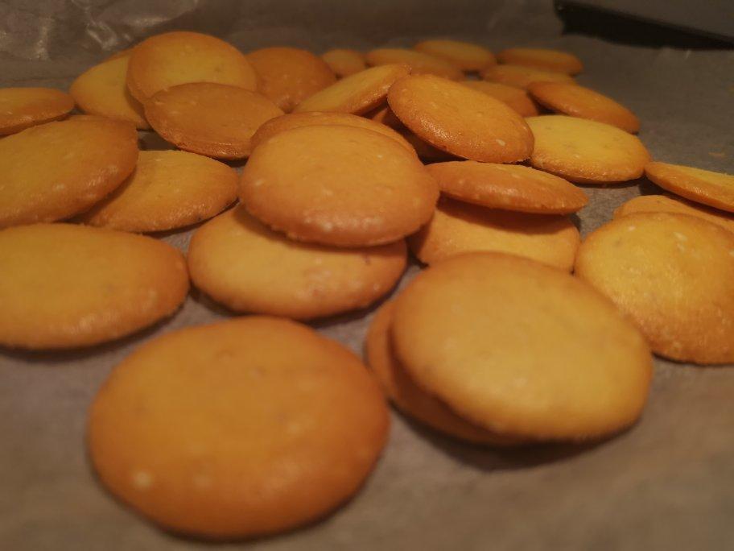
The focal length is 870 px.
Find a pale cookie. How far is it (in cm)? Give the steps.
Location: (237, 427)
Opposite edges: (87, 439), (389, 417)
Span in pixels = √((389 - 87)² + (439 - 417)²) = 303 px
True span ≈ 4.9 cm
Depth = focal length · true span / span in pixels = 870 · 4.9 / 303 = 14.1 cm
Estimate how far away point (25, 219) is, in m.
0.18
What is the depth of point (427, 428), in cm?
15.7
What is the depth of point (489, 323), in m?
0.15
